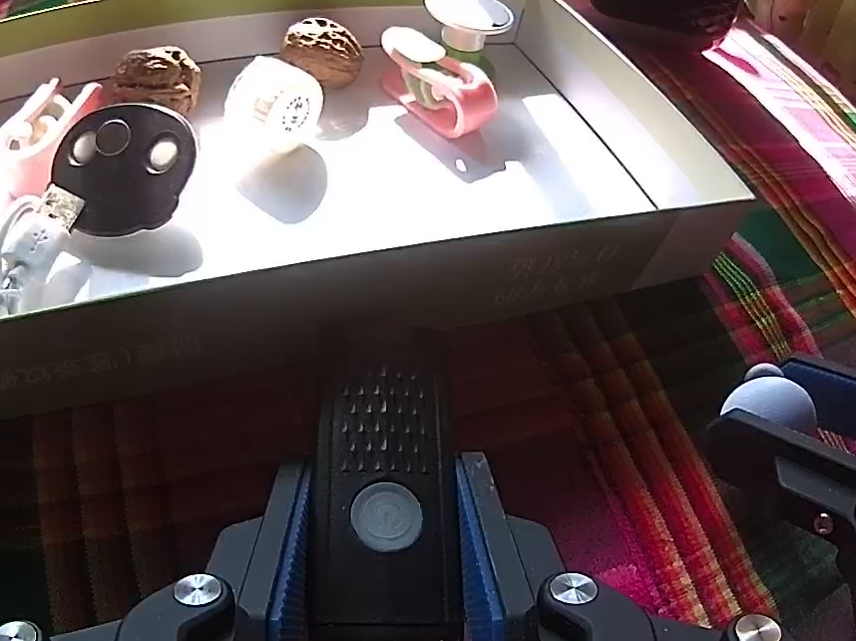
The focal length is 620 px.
Input: In which direction, left or right, would the white ball travel across the frame if it were taken away from the middle? Format: JSON
Output: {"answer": "left"}
Input: In a nearest-first ordering of the white ball and the round button @ (389, 496) by distance from the camera, would placing the round button @ (389, 496) first be correct or wrong? Format: JSON
Output: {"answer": "correct"}
Input: If a depth cutoff kept only the closer of the white ball and the round button @ (389, 496), would the white ball be cut out? Format: JSON
Output: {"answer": "yes"}
